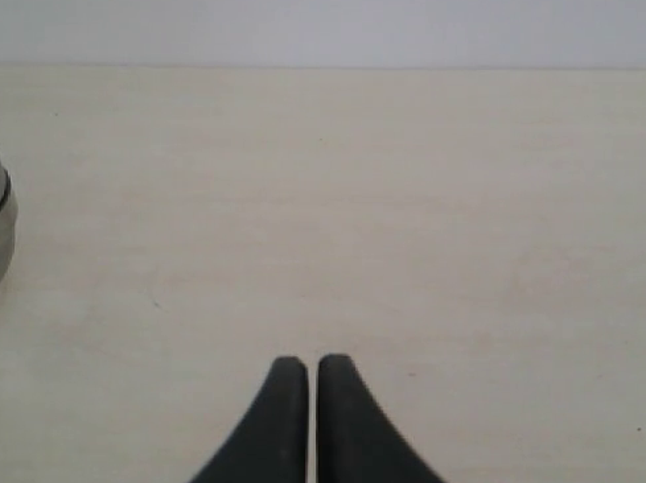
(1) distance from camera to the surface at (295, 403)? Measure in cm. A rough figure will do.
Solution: 10
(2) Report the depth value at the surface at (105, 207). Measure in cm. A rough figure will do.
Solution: 46
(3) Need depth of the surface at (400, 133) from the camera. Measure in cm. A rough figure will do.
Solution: 55
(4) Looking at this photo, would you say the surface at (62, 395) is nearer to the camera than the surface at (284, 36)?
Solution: Yep
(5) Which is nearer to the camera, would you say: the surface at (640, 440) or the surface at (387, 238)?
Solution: surface at (640, 440)
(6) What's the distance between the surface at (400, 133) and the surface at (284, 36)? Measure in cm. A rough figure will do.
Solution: 18
